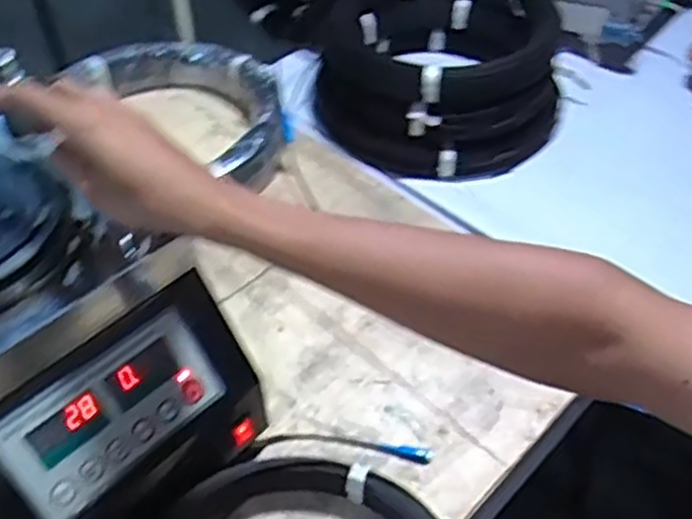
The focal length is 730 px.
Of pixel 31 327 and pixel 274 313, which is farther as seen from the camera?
pixel 274 313

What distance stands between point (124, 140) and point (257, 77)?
529 mm

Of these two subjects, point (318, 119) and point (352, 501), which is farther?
point (318, 119)

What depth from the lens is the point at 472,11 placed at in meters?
1.056

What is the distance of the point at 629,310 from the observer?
0.391m

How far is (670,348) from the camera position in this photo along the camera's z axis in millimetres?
369

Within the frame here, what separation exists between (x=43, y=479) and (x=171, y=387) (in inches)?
4.15

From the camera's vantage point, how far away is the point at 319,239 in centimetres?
43.8

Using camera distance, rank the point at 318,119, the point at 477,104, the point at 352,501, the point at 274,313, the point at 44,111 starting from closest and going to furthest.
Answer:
1. the point at 44,111
2. the point at 352,501
3. the point at 274,313
4. the point at 477,104
5. the point at 318,119

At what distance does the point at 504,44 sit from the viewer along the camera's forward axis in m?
1.070

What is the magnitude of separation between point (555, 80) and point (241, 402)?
2.202ft

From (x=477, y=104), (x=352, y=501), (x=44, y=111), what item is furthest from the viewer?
(x=477, y=104)

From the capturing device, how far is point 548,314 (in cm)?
39.5

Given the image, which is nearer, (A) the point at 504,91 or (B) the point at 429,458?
(B) the point at 429,458

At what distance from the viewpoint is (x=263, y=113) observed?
35.35 inches

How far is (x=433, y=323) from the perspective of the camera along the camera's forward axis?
0.431 meters

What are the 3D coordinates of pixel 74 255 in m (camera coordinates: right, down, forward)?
(-0.192, -0.003, 0.522)

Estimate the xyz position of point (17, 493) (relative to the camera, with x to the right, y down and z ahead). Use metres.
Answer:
(-0.219, 0.156, 0.497)

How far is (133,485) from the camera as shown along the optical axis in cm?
59.3

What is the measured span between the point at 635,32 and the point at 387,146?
1.373ft

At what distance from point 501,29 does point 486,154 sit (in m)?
0.232

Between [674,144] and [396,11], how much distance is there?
1.423 feet

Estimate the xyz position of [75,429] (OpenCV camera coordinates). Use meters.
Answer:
(-0.189, 0.119, 0.519)
